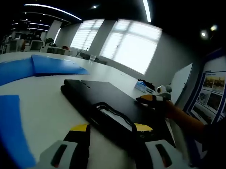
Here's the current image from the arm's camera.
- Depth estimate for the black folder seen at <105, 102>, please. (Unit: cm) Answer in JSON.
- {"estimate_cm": 18.7}
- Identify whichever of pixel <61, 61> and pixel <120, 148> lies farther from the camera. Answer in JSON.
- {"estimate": "pixel <61, 61>"}
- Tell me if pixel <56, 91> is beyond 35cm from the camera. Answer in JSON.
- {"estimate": false}
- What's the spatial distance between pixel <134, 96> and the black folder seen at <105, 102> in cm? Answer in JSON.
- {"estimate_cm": 26.2}
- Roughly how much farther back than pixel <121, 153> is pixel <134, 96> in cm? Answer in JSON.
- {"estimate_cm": 32.2}
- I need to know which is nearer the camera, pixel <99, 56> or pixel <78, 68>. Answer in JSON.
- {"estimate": "pixel <78, 68>"}
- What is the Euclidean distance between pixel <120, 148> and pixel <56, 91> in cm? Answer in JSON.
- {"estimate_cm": 19.7}
